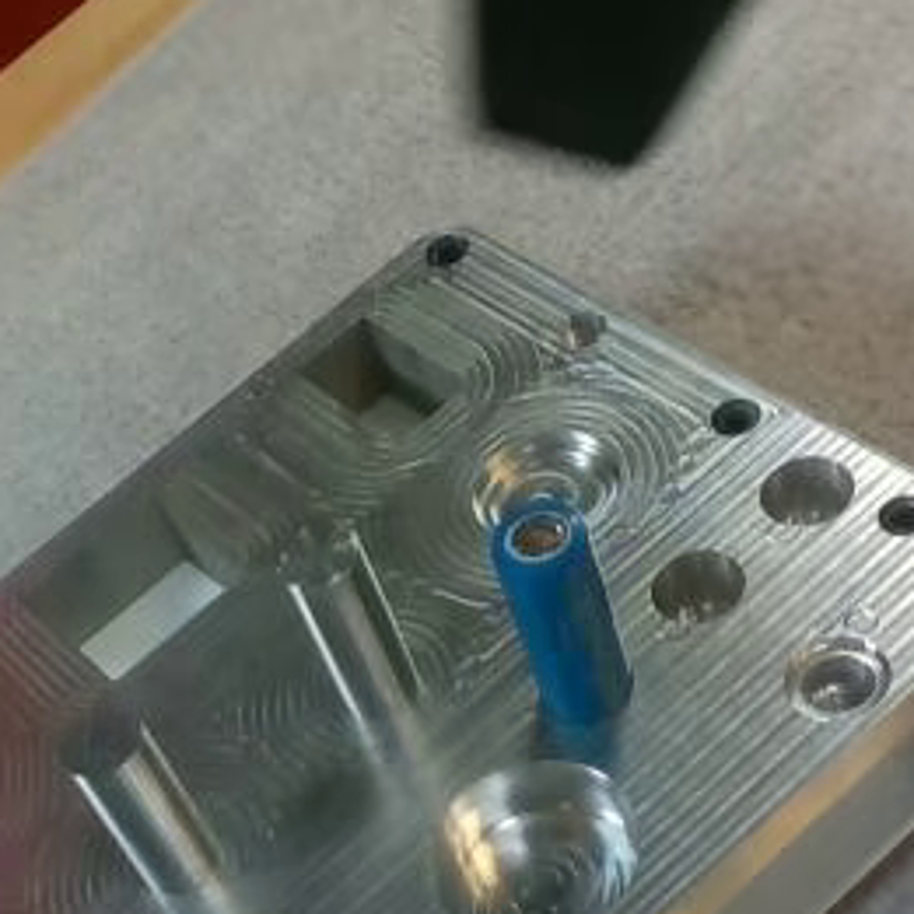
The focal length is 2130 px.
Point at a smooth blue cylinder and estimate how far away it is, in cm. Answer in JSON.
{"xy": [541, 548], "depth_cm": 39.2}
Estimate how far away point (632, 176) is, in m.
0.592
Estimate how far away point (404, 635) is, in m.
0.444
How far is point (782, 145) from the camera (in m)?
0.580
